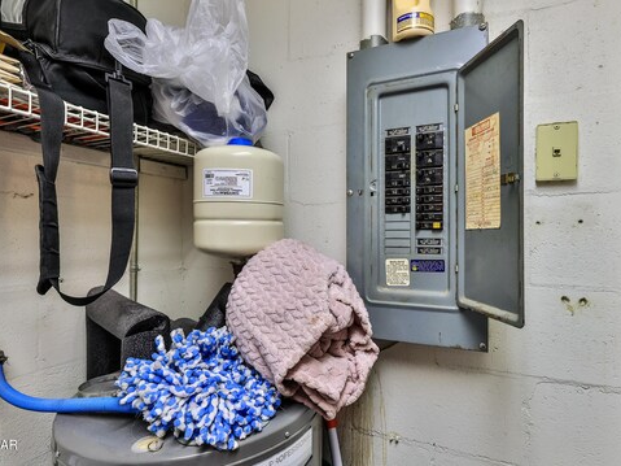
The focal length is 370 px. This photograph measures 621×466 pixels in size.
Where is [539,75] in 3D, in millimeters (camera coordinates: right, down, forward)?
(542, -370, 814)

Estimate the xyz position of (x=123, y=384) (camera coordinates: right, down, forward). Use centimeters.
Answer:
(-31, 26, 65)

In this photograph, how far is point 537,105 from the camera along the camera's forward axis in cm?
82

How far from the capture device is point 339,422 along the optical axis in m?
1.08

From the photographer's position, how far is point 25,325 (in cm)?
87

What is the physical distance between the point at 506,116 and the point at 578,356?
566 millimetres

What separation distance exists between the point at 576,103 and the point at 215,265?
1109mm

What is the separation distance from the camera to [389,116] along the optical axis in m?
0.94

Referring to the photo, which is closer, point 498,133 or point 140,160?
point 498,133

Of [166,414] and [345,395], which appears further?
[345,395]

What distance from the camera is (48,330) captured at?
915 millimetres

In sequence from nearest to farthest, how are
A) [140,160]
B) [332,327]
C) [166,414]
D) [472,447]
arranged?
[166,414], [332,327], [472,447], [140,160]

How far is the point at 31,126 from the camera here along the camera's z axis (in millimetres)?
830

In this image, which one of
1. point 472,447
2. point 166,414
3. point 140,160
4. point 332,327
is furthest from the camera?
point 140,160

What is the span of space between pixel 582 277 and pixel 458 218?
0.30 meters

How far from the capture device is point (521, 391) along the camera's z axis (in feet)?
2.75

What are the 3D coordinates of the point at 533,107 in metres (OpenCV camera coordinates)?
(0.53, -0.30, 0.82)

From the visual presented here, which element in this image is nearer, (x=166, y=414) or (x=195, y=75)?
(x=166, y=414)

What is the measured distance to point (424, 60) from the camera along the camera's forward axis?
0.88 metres

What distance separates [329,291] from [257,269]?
18 centimetres

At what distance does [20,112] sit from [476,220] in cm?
89

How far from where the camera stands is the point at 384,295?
3.07 feet

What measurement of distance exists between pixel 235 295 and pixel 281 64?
0.75m
